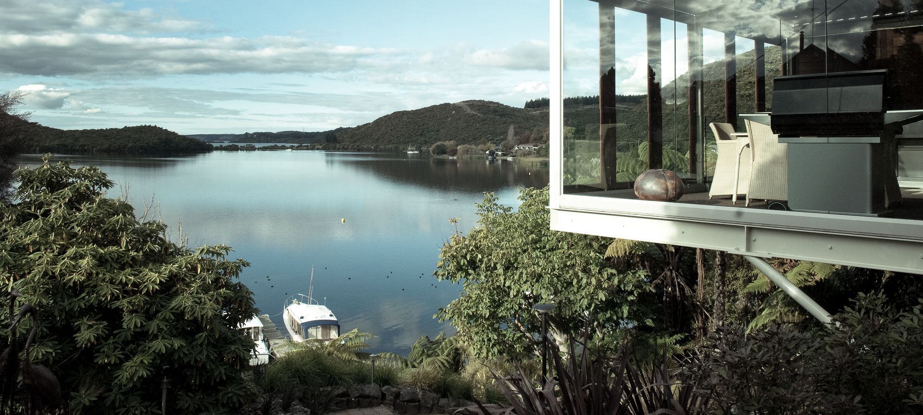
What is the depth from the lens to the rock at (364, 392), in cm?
721.9
